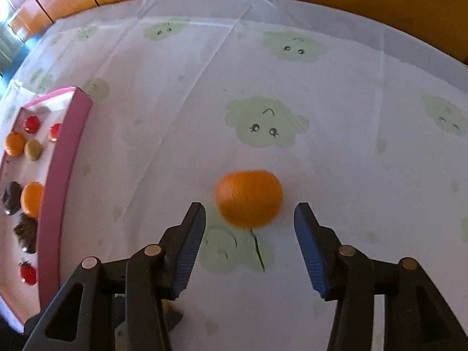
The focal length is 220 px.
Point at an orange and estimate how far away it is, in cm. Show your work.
Position in the image: (249, 198)
Edges: (216, 201), (282, 198)
Size in the image = sqrt((282 - 216)^2 + (201 - 198)^2) = 66 px
True size: about 3.9 cm
Depth = focal length * true size / size in the image = 220 * 3.9 / 66 = 13.0 cm
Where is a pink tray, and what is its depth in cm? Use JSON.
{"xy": [70, 149], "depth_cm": 17.5}
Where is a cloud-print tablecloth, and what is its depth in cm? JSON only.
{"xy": [344, 120], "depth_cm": 16.7}
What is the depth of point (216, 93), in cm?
18.9
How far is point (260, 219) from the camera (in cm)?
12.7
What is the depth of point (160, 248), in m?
0.07
